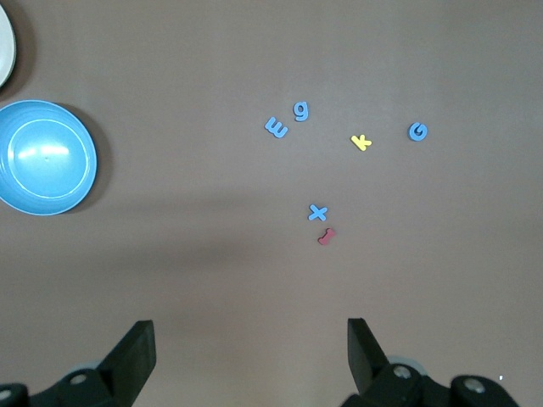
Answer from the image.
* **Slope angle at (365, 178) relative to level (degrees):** 0 degrees
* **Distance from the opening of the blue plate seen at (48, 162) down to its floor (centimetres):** 1.7 cm
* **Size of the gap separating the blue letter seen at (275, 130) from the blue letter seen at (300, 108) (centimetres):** 2.1 cm
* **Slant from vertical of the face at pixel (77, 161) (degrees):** 88 degrees
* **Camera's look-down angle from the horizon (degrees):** 82 degrees
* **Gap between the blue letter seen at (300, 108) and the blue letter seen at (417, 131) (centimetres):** 18.3 cm
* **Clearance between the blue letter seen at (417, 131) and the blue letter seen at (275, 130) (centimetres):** 21.6 cm
